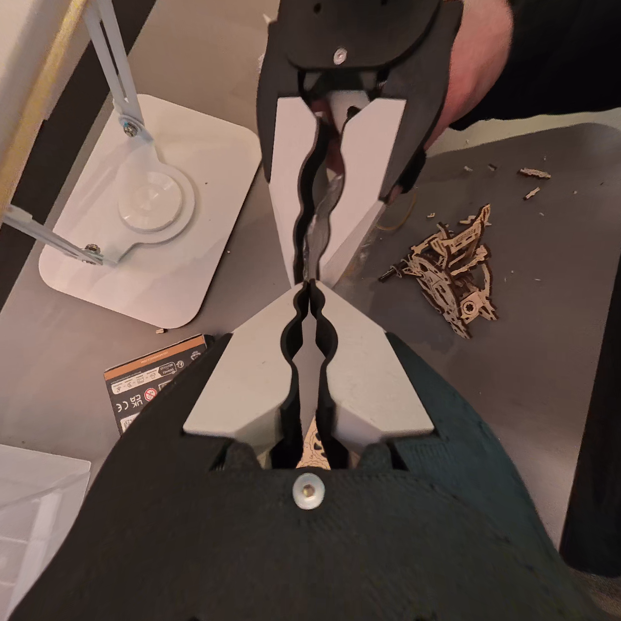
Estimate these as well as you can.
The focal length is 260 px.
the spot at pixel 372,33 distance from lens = 10.9 cm
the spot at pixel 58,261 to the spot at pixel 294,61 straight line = 28.7 cm
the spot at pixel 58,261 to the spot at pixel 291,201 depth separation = 11.5 cm
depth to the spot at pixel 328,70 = 12.0 cm
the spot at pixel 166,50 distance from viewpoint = 29.3 cm
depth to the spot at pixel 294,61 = 12.4 cm
